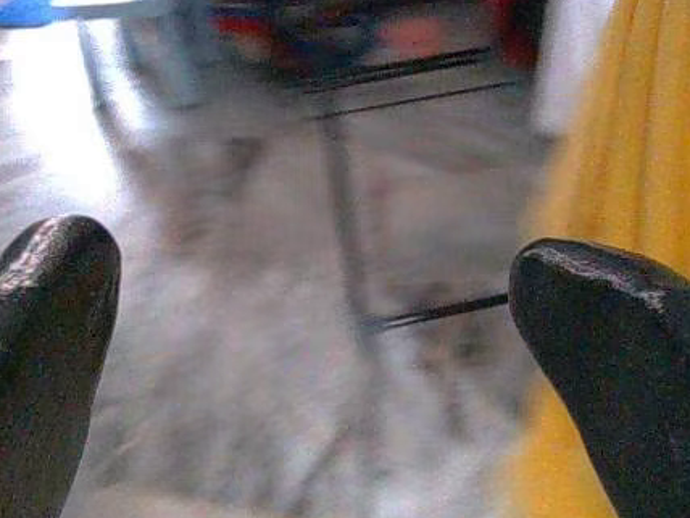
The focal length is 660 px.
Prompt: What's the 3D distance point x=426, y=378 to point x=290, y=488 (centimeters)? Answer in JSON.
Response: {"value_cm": 25.1}

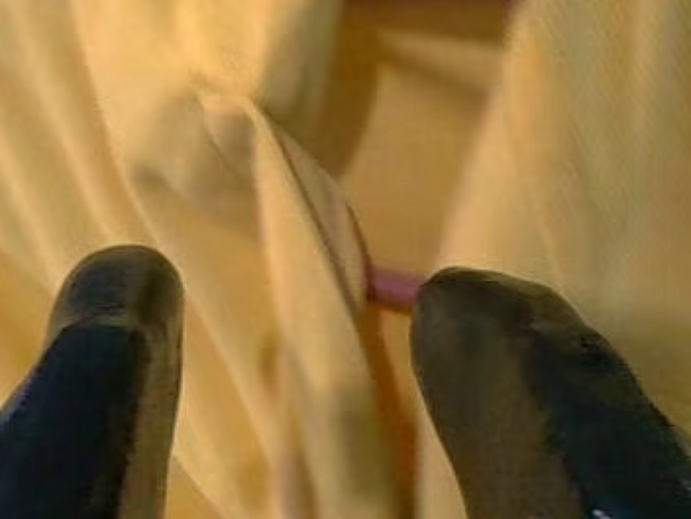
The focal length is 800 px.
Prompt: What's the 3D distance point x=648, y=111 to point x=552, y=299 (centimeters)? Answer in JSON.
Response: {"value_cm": 3.8}

